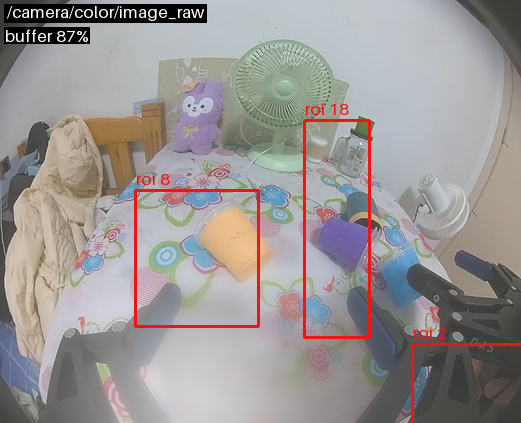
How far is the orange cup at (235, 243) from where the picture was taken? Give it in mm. 222 mm
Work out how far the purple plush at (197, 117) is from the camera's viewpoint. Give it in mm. 455 mm
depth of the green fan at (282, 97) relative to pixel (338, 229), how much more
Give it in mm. 72 mm
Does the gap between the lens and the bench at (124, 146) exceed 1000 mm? no
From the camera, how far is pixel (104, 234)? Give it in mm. 256 mm
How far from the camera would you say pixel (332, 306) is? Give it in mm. 233 mm
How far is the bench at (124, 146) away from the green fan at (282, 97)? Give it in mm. 548 mm
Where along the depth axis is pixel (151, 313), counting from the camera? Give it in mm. 75 mm
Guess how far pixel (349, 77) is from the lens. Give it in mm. 461 mm
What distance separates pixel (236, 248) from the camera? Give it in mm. 220 mm
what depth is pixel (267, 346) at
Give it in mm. 186 mm
